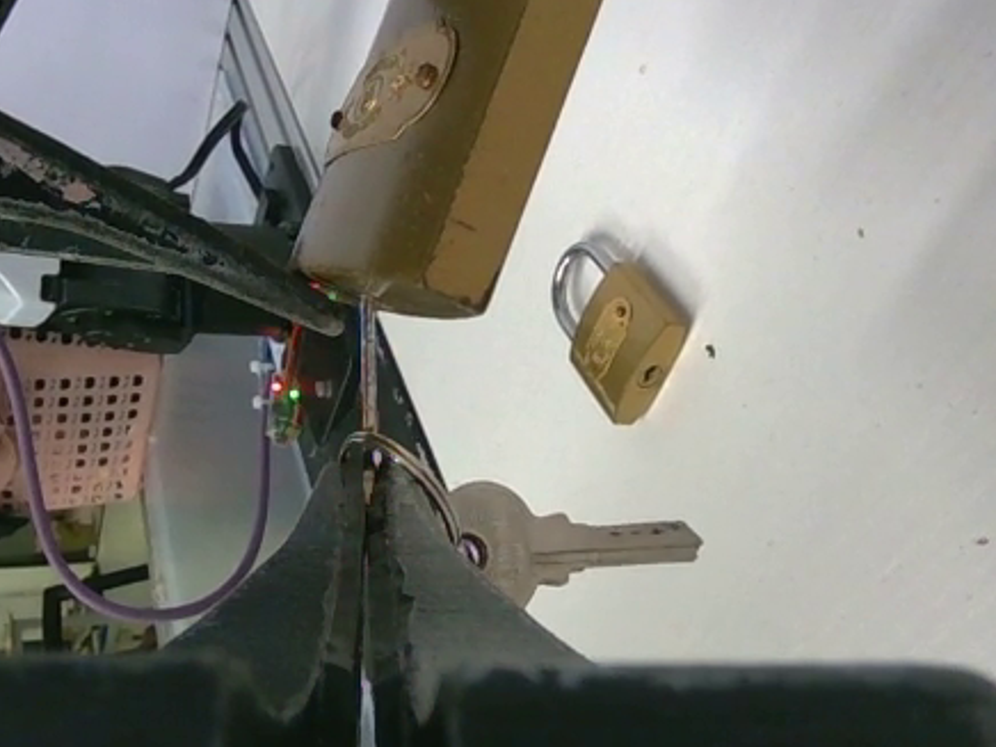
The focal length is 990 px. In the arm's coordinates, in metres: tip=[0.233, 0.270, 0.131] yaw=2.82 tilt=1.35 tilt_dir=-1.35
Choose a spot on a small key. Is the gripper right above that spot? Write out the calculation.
Small key: at (528, 547)
Where the gripper would land: (938, 474)
Offset right in the image ~ 0.015 m (as if seen from straight overhead; perspective puts the point's pixel left of the landing spot)
Offset up in the image ~ -0.010 m
Image right, in the arm's axes = (cos(yaw), sin(yaw)) = (cos(2.82), sin(2.82)) = (-0.949, 0.316)
Image up, in the arm's axes = (-sin(yaw), cos(yaw)) = (-0.316, -0.949)
Move = offset right * image right + offset up * image up = 0.015 * (-0.949, 0.316) + (-0.010) * (-0.316, -0.949) = (-0.011, 0.014) m
Goal = tip + move = (0.233, 0.270) + (-0.011, 0.014) = (0.222, 0.284) m
Length of the move = sqrt((-0.011)**2 + 0.014**2) = 0.018 m
Lined up (within 0.02 m)? 0.018 < 0.02, so yes
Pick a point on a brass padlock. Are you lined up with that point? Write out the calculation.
Brass padlock: at (629, 327)
Where the gripper would land: (938, 474)
Offset right in the image ~ -0.087 m
Offset up in the image ~ 0.040 m
Image right, in the arm's axes = (cos(yaw), sin(yaw)) = (cos(2.82), sin(2.82)) = (-0.949, 0.316)
Image up, in the arm's axes = (-sin(yaw), cos(yaw)) = (-0.316, -0.949)
Move = offset right * image right + offset up * image up = -0.087 * (-0.949, 0.316) + 0.040 * (-0.316, -0.949) = (0.070, -0.065) m
Goal = tip + move = (0.233, 0.270) + (0.070, -0.065) = (0.303, 0.205) m
Length of the move = sqrt(0.070**2 + (-0.065)**2) = 0.096 m
Lined up (within 0.02 m)? 0.096 >= 0.02, so no
